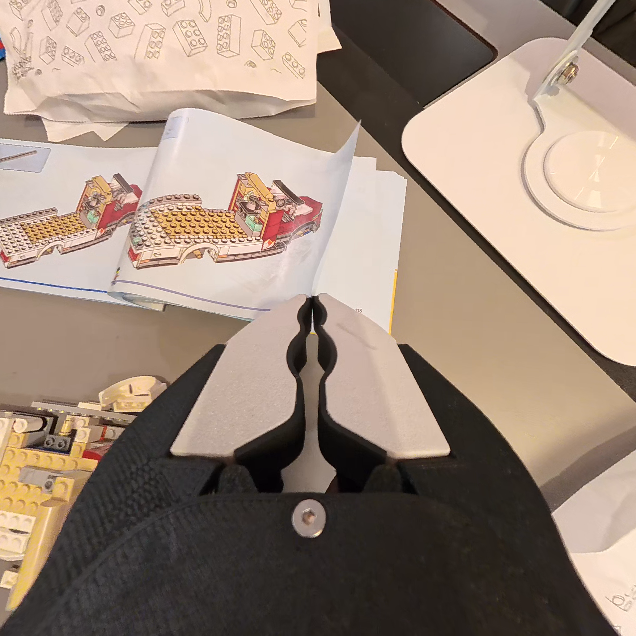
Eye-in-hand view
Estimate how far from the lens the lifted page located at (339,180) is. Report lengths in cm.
Close to 19.7 cm.
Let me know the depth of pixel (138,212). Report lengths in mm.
It's 177 mm away.
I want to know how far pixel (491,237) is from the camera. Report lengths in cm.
That's 19.8 cm.
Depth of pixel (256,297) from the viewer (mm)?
It's about 179 mm away.
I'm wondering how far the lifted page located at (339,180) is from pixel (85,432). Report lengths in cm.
Just about 22.2 cm.
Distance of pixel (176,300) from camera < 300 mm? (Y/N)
Y.
